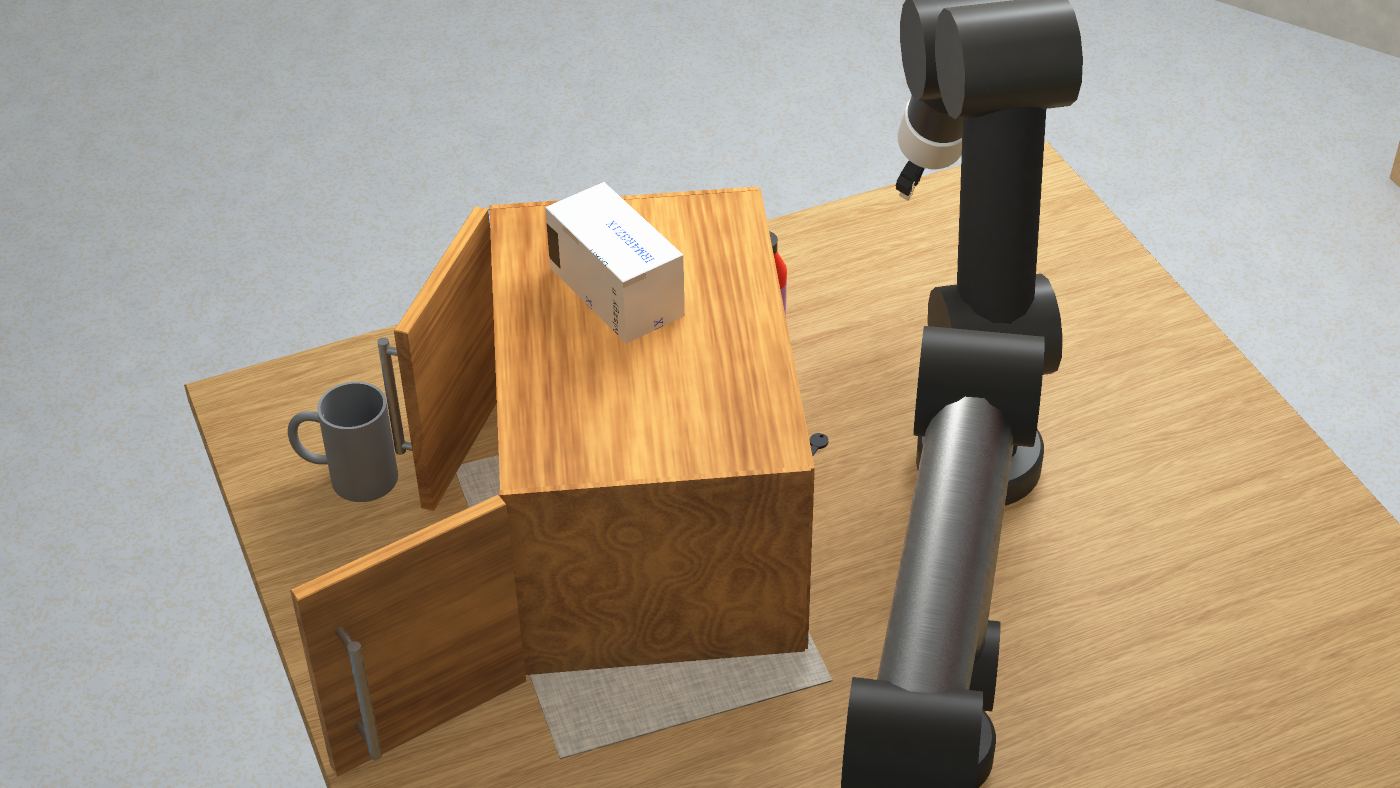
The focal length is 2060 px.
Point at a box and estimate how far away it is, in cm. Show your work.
Position in the image: (616, 262)
Endpoints: (556, 202), (675, 320)
Span in pixels = sqrt((675 - 556)^2 + (320 - 202)^2) = 168 px
Real span: about 15.5 cm
Depth = focal length * real span / span in pixels = 2060 * 15.5 / 168 = 190.1 cm
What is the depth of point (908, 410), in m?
2.147
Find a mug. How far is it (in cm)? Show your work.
Position in the image: (352, 441)
Endpoints: (332, 388), (350, 500)
Span in pixels = sqrt((350 - 332)^2 + (500 - 388)^2) = 113 px
Real span: about 11.3 cm
Depth = focal length * real span / span in pixels = 2060 * 11.3 / 113 = 206.0 cm
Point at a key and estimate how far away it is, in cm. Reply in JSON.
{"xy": [818, 442], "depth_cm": 211.0}
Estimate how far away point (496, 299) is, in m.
1.913
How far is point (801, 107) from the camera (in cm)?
392.7
